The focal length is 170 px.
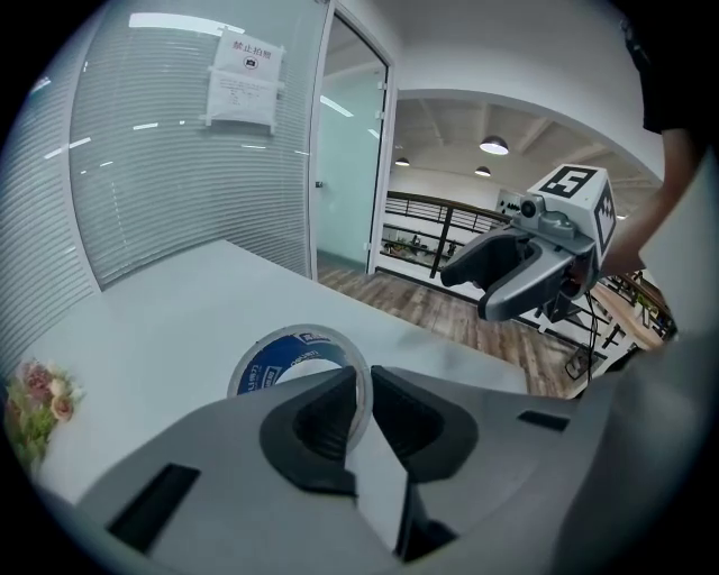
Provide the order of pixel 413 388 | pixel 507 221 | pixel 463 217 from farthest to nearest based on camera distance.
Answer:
1. pixel 463 217
2. pixel 507 221
3. pixel 413 388

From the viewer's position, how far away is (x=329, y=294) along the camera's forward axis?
0.33m

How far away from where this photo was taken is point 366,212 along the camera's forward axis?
1.78 metres

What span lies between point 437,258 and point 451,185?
4.42 m

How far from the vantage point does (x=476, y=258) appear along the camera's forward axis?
17.0 cm

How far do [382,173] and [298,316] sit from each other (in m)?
1.76

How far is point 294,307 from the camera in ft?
0.93

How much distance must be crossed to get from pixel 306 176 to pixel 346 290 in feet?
3.72

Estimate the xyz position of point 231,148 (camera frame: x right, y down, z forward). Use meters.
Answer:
(-0.534, -0.564, 0.482)

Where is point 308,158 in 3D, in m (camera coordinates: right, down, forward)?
(-0.302, -0.724, 0.817)

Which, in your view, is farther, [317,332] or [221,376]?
[221,376]

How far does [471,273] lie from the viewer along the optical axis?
0.582 ft

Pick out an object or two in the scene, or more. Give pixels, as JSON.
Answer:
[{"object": "blue inner band", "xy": [294, 358]}]

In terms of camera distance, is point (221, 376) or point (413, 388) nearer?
point (413, 388)

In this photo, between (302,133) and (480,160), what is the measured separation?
222.63 inches

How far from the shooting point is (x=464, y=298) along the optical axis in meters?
1.72

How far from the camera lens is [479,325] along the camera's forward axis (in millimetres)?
1368

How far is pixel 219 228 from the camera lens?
22.92 inches
